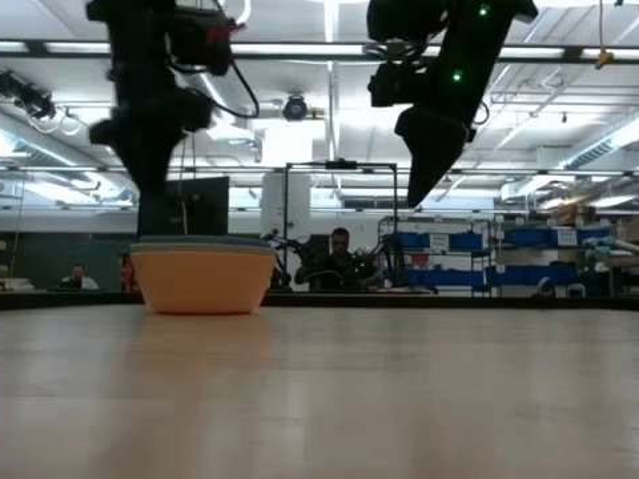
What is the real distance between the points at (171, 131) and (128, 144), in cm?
6.9
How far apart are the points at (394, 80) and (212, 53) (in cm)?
24.0
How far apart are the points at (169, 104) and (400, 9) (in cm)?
24.1
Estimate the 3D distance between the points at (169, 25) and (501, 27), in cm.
36.9
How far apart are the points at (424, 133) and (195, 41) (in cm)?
30.8
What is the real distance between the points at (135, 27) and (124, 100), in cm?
7.9
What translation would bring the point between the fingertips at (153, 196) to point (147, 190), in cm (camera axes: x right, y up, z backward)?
-1.0, 0.7, -0.5
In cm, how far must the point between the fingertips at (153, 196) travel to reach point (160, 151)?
5.6
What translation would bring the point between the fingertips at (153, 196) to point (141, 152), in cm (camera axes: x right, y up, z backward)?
0.4, 4.4, 3.8
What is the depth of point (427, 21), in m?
0.415
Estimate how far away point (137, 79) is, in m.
0.476
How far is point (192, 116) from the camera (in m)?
0.450
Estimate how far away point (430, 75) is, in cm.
42.0
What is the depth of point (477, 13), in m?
0.392
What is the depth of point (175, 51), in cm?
51.1
